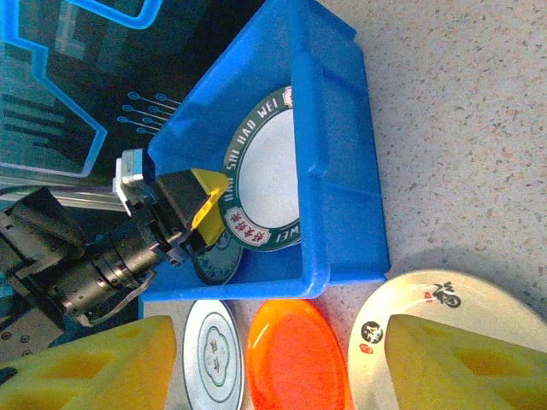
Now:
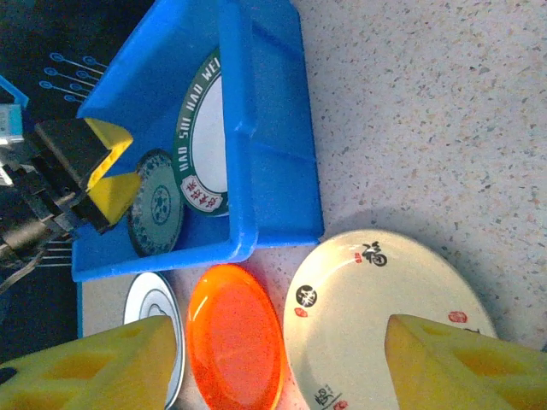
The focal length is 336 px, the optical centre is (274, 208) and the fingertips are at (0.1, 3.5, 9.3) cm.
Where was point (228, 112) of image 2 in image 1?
[301, 154]
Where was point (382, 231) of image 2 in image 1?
[456, 273]
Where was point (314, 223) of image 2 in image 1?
[380, 259]
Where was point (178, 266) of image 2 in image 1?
[247, 297]
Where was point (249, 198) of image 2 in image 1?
[321, 238]
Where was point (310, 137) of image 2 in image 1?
[375, 172]
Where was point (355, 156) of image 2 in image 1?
[424, 193]
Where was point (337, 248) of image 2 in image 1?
[405, 286]
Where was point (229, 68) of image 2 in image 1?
[302, 113]
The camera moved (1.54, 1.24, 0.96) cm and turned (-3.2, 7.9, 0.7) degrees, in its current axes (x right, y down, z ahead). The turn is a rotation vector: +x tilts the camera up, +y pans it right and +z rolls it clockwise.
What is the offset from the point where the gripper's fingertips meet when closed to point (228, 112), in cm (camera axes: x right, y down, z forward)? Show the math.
Match in image 1: (301, 154)
Lens distortion: small
With the camera's turn undone = (301, 154) rotated by (3.2, -7.9, -0.7) degrees = (254, 135)
Disparity in x = 254 − 228 = 26 px
Pixels from centre = 254 − 274 = -20 px
Depth = (focal length × move right − pixels from centre × move ahead) ÷ disparity = (336 × 1.54 − (-20) × 0.96) ÷ 26 = (517.44 − (-19.2)) ÷ 26 = 536.64 ÷ 26 = 20.6 cm
Right of the camera = (x − centre x) × depth ÷ focal length = (228 − 274) × 20.6 ÷ 336 = -2.8 cm
Down from the camera = (y − centre y) × depth ÷ focal length = (112 − 208) × 20.6 ÷ 336 = -5.9 cm
Offset = (right, down, depth) − fingertips = (-2.8, -5.9, 20.6) − (0.1, 3.5, 9.3) = (-2.9, -9.4, 11.3) cm
Between the fingers? no
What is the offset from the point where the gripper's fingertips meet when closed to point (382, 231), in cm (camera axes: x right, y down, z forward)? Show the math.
Match in image 1: (456, 273)
Lens distortion: small
With the camera's turn undone = (456, 273) rotated by (3.2, -7.9, -0.7) degrees = (399, 249)
Disparity in y = 249 − 231 = 18 px
Pixels from centre = 249 − 208 = 41 px
Depth = (focal length × move down − pixels from centre × move ahead) ÷ disparity = (336 × 1.24 − 41 × 0.96) ÷ 18 = (416.64 − 39.36) ÷ 18 = 377.28 ÷ 18 = 21.0 cm
Right of the camera = (x − centre x) × depth ÷ focal length = (382 − 274) × 21.0 ÷ 336 = 6.8 cm
Down from the camera = (y − centre y) × depth ÷ focal length = (231 − 208) × 21.0 ÷ 336 = 1.4 cm
Offset = (right, down, depth) − fingertips = (6.8, 1.4, 21.0) − (0.1, 3.5, 9.3) = (6.7, -2.1, 11.7) cm
Between the fingers? no
